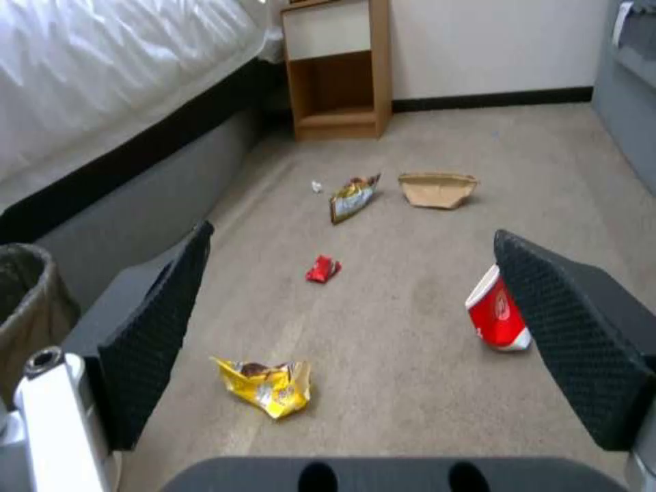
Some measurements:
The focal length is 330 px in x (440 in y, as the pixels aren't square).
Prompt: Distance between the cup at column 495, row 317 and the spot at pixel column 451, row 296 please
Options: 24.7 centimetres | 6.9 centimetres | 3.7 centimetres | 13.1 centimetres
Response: 13.1 centimetres

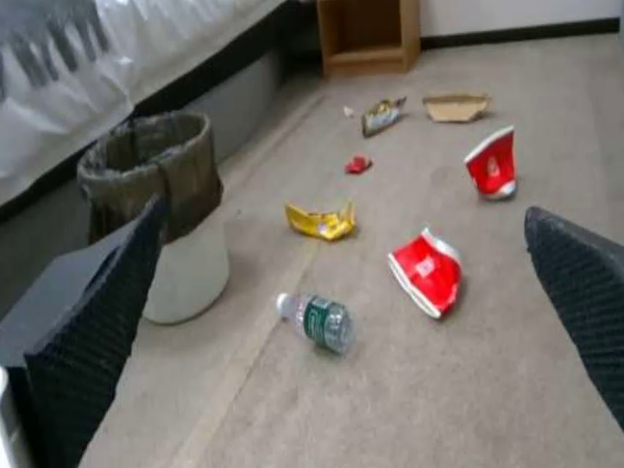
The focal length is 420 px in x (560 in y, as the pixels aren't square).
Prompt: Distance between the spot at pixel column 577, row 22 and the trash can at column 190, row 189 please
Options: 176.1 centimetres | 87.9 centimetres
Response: 176.1 centimetres

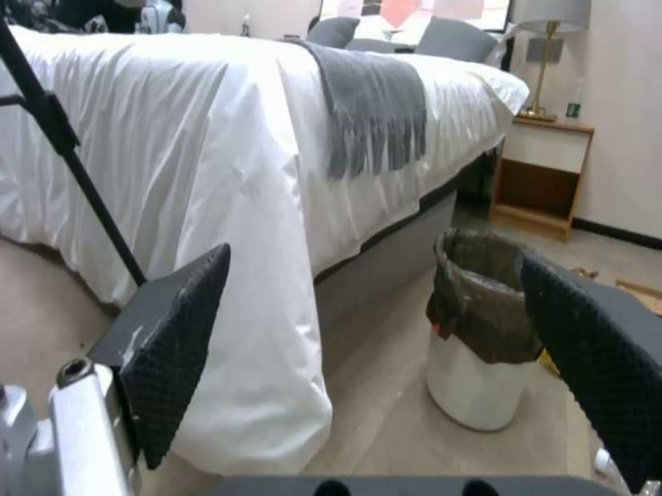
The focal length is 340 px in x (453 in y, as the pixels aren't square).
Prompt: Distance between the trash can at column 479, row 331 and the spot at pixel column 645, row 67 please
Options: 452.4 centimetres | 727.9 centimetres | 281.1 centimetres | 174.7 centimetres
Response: 174.7 centimetres

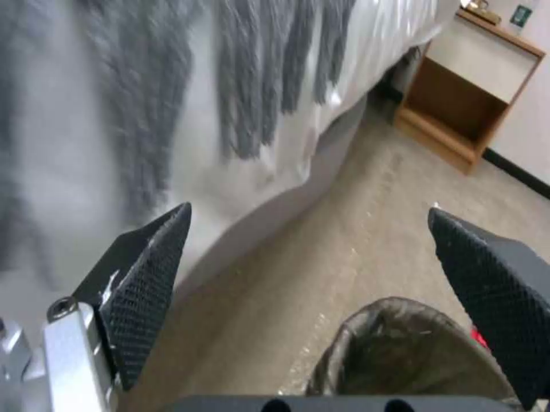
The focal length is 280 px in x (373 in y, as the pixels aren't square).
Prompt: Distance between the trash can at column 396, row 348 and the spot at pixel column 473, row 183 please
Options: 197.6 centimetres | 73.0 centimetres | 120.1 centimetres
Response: 120.1 centimetres

